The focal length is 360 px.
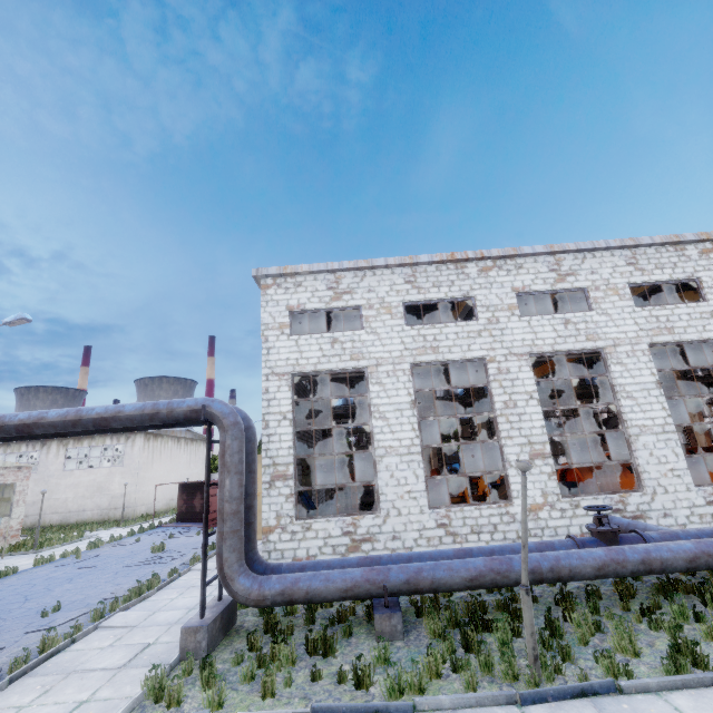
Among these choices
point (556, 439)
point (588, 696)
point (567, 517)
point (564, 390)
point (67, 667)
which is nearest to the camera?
point (588, 696)

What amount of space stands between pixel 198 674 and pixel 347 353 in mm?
9554

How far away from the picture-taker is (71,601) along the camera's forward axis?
11.4 meters

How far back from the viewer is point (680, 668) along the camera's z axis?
549cm

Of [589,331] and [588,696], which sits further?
[589,331]

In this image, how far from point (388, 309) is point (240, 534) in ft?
30.5

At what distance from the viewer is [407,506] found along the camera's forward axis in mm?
12023

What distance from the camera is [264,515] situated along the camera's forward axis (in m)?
12.0

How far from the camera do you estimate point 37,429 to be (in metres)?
8.62

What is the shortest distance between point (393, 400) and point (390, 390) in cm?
39

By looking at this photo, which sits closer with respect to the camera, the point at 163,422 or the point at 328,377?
the point at 163,422

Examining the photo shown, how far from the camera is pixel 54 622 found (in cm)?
976

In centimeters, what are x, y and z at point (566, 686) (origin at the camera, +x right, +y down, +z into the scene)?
(306, 481, 520)

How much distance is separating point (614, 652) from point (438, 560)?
11.3 feet

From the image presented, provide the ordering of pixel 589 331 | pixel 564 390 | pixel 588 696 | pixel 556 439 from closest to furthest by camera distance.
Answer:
pixel 588 696
pixel 589 331
pixel 564 390
pixel 556 439

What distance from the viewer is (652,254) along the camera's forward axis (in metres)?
14.5

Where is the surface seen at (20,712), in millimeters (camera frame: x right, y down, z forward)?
(-5572, 5905, 5914)

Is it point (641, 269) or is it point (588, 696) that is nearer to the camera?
point (588, 696)

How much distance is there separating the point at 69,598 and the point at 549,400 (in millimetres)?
31987

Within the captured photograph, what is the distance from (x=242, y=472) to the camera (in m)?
8.37

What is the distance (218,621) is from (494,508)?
871 centimetres

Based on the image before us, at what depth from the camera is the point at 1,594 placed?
1284 centimetres

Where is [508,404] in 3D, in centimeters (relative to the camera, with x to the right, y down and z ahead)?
(551, 176, 1292)
